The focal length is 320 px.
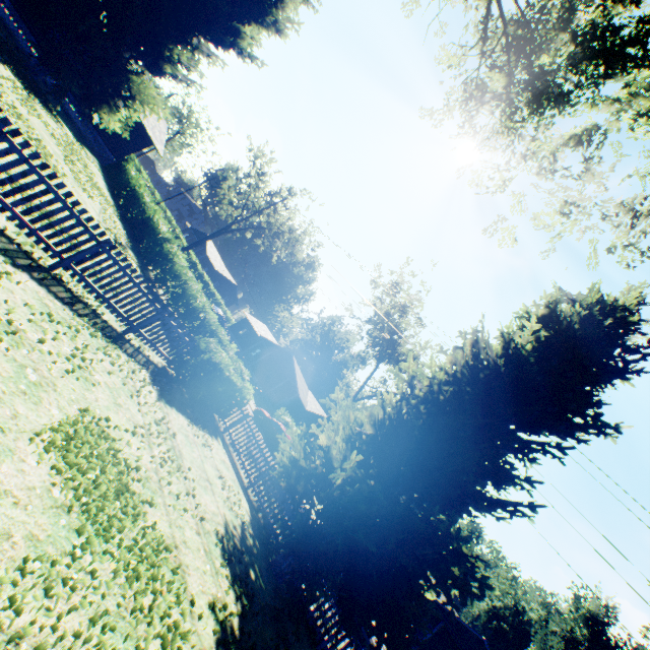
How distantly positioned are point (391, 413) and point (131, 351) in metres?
7.89

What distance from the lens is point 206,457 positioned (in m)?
9.73

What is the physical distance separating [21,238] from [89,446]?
4869mm

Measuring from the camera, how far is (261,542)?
1000cm

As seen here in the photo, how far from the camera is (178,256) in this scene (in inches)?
738

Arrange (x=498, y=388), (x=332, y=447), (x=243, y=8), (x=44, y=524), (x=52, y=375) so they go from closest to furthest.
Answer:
1. (x=44, y=524)
2. (x=52, y=375)
3. (x=332, y=447)
4. (x=498, y=388)
5. (x=243, y=8)

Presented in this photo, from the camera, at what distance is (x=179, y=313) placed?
16.2m

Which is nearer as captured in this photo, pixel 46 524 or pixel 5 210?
pixel 46 524

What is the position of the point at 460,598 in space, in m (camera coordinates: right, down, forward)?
(3.16, 6.38, 7.57)

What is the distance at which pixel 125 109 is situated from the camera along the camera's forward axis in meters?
23.1

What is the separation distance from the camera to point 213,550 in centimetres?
679

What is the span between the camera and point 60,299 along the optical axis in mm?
6754

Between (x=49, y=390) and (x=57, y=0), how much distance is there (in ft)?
95.8

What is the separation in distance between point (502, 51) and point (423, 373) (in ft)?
37.1

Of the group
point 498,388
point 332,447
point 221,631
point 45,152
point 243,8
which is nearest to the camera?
point 221,631

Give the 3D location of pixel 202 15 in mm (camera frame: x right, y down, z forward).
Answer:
(-7620, -19254, 20234)

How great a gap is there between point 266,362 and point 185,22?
37901mm

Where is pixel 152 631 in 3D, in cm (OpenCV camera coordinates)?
(-210, 373, 396)

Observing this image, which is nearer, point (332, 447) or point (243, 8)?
point (332, 447)

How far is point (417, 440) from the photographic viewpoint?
9.85 meters

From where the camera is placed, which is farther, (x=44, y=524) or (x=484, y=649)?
(x=484, y=649)

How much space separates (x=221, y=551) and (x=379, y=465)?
16.7 ft

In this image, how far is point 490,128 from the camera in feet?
55.3
